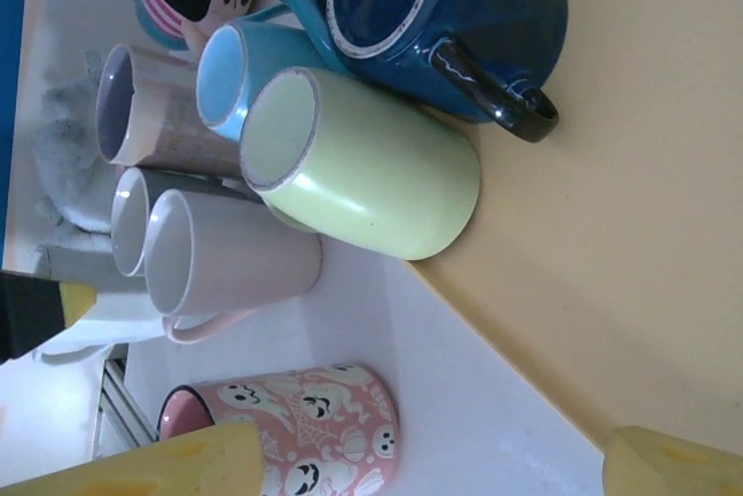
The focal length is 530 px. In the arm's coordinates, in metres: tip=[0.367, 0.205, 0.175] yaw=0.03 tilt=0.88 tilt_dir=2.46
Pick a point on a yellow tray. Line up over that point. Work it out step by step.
Yellow tray: pixel (656, 259)
Spot straight below the gripper: (697, 364)
Offset right in the image ~ -0.015 m
Offset up in the image ~ 0.042 m
Image right, in the arm's axes = (cos(yaw), sin(yaw)) = (cos(0.03), sin(0.03)) = (1.000, 0.030)
Image up, in the arm's axes = (-sin(yaw), cos(yaw)) = (-0.030, 1.000)
Move = offset right * image right + offset up * image up = -0.015 * (1.000, 0.030) + 0.042 * (-0.030, 1.000) = (-0.016, 0.042) m
Goal = tip + move = (0.367, 0.205) + (-0.016, 0.042) = (0.351, 0.247) m
Length of the move = sqrt((-0.016)**2 + 0.042**2) = 0.045 m
Lined up to begin with (within 0.02 m)? 0.045 >= 0.02, so no
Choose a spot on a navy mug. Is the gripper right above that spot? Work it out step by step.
Navy mug: pixel (453, 24)
Spot straight below the gripper: (697, 364)
Offset right in the image ~ -0.069 m
Offset up in the image ~ 0.137 m
Image right, in the arm's axes = (cos(yaw), sin(yaw)) = (cos(0.03), sin(0.03)) = (1.000, 0.030)
Image up, in the arm's axes = (-sin(yaw), cos(yaw)) = (-0.030, 1.000)
Move = offset right * image right + offset up * image up = -0.069 * (1.000, 0.030) + 0.137 * (-0.030, 1.000) = (-0.073, 0.135) m
Goal = tip + move = (0.367, 0.205) + (-0.073, 0.135) = (0.294, 0.340) m
Length of the move = sqrt((-0.073)**2 + 0.135**2) = 0.153 m
Lined up (within 0.02 m)? 0.153 >= 0.02, so no
